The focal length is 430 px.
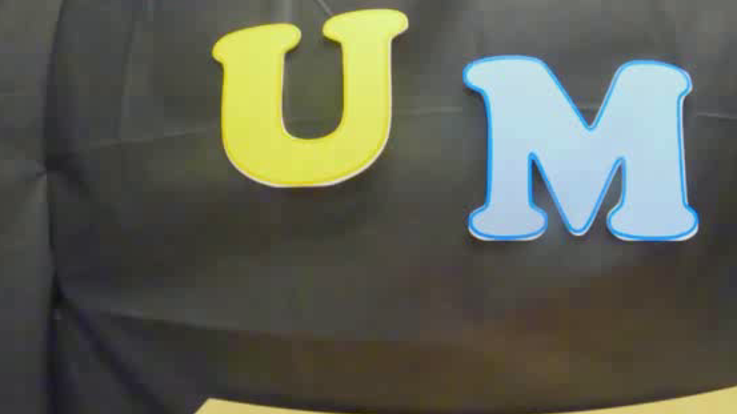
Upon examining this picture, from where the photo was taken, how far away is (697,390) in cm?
58.2

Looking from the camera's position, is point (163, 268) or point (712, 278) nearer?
point (712, 278)

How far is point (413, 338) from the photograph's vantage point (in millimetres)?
699

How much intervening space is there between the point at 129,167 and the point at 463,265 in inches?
30.64

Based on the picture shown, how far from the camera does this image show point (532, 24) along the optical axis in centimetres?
72.1

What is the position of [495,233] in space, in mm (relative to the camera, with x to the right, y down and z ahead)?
(208, 48, 677)

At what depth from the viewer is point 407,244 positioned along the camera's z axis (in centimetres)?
72.2

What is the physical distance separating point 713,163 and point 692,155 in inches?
2.02

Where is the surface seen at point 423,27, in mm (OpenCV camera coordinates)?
(108, -419, 796)

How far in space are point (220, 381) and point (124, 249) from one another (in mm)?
398

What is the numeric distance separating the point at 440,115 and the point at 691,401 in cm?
81.4

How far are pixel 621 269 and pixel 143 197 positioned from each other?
0.967 m

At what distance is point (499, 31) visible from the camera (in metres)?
0.740

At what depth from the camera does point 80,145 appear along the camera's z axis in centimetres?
94.6

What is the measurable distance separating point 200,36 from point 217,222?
56.7 centimetres

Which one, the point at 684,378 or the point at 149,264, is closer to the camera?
the point at 684,378

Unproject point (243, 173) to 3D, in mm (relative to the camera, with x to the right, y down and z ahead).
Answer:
(-246, -77, 811)

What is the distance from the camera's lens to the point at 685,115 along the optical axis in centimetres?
58.7

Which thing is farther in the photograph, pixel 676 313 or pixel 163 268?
pixel 163 268

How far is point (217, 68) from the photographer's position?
903 millimetres

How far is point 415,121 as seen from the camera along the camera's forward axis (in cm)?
75.1
